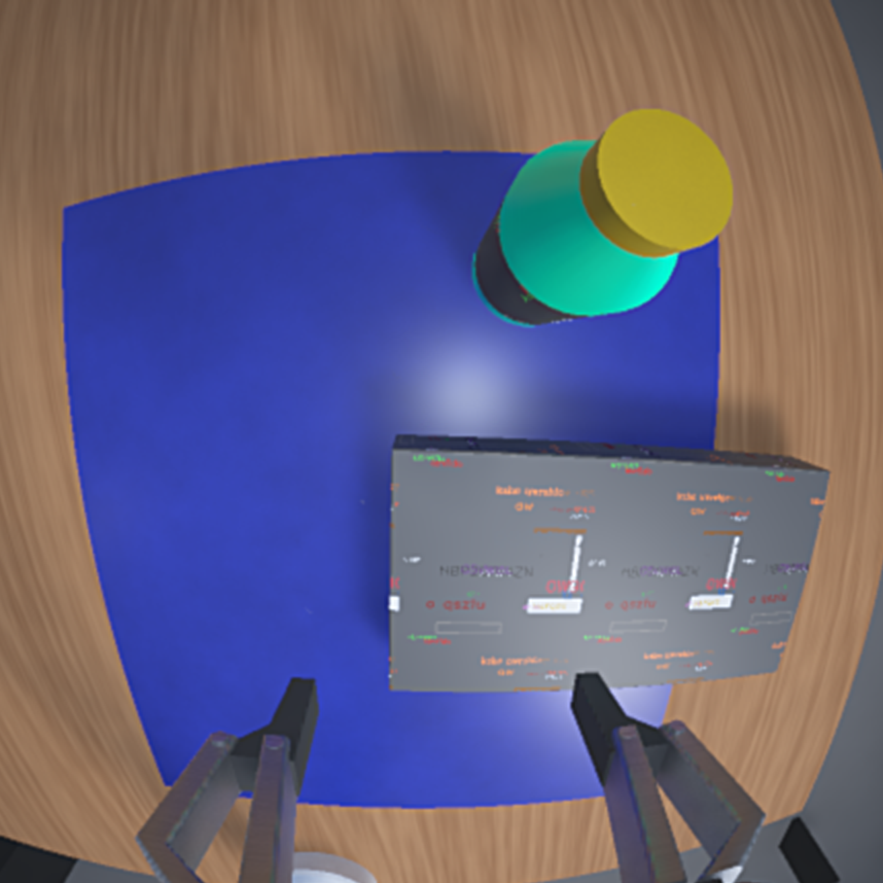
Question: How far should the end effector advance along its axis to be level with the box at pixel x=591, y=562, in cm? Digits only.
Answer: 7.7

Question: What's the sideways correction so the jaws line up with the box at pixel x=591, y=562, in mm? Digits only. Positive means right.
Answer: +69

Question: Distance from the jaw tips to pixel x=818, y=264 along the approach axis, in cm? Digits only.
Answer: 11.5

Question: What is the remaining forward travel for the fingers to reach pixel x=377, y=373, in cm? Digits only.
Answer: 11.8

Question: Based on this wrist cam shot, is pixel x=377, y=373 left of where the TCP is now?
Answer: yes

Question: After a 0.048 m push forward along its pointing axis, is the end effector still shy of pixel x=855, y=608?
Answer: yes

